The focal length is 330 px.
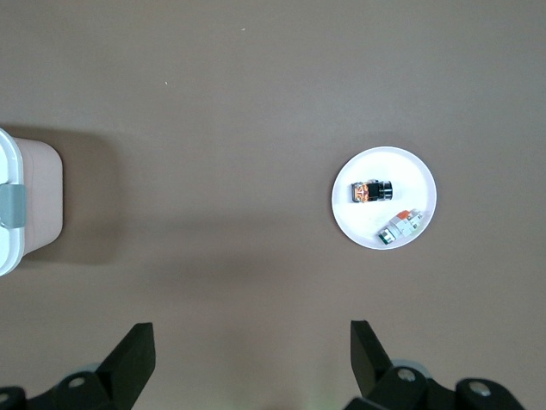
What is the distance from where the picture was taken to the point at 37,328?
2.236 feet

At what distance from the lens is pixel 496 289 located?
619 mm

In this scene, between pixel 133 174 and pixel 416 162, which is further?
pixel 133 174

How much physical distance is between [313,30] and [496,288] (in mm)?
580

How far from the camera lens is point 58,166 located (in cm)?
61.3

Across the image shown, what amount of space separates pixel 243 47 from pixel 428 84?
33.2 centimetres

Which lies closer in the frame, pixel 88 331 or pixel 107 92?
pixel 107 92

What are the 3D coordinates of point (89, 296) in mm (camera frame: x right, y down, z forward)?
(-368, 185, 666)

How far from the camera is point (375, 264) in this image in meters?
0.625

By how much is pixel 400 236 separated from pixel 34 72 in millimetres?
734

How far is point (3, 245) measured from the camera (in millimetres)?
491

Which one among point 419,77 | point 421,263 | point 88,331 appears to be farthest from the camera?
point 88,331

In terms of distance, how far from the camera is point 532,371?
2.086 ft

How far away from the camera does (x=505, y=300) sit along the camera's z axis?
24.43 inches

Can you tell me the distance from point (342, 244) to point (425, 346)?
0.263 meters

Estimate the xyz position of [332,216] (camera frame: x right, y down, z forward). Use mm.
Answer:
(111, 22, 619)

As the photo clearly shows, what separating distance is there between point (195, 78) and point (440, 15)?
17.19 inches

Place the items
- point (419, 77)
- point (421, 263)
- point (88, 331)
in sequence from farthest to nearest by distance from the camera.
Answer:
point (88, 331)
point (421, 263)
point (419, 77)

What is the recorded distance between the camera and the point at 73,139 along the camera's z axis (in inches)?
24.65

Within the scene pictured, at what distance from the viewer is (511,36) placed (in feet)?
1.842

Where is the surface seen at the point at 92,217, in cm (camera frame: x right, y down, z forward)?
(-35.0, 2.4, 64.4)

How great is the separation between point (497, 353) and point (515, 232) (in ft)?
0.782
